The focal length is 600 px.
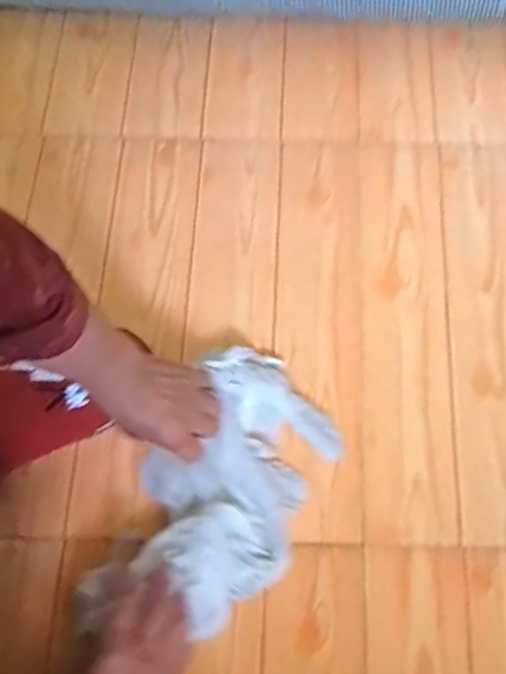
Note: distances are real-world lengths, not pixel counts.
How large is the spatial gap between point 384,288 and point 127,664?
0.481 m

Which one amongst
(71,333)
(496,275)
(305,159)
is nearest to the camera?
(71,333)

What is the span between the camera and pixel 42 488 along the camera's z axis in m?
0.638

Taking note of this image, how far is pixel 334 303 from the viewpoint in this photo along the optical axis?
0.712 m

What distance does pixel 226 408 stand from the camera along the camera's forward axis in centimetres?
63.3

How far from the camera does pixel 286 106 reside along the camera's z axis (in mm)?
843

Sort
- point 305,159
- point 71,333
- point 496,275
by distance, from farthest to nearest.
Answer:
point 305,159, point 496,275, point 71,333

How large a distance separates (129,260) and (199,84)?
286 mm

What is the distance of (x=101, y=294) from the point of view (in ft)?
2.430

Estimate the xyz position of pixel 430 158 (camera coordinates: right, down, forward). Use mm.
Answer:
(232, -228, 793)

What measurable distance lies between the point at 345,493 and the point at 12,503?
0.346 metres

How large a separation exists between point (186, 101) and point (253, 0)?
151 mm

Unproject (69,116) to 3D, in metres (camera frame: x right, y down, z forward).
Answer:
(-0.240, -0.289, 0.858)

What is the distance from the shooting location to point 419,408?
0.653m

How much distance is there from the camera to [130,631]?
0.476m

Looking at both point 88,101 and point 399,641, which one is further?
point 88,101

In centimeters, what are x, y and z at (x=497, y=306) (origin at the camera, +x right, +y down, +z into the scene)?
(28.9, -3.5, 69.9)

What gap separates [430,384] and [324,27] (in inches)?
21.26

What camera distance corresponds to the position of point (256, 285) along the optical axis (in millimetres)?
731

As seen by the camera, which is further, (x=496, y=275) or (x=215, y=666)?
(x=496, y=275)

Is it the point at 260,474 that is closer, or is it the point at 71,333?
the point at 71,333

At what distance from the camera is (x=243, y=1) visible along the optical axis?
832 mm

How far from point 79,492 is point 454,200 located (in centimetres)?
56.5
